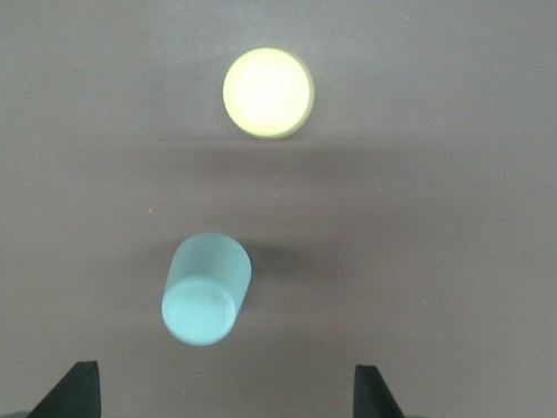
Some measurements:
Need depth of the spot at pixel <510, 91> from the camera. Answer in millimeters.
Around 365 mm
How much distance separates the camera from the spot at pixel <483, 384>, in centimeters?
Around 43.4 cm
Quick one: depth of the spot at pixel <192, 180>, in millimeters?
Around 383 mm
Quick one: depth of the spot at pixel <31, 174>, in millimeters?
Around 380 mm
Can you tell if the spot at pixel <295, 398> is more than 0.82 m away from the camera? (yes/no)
No
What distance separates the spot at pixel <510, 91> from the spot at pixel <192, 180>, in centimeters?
Around 27.8 cm
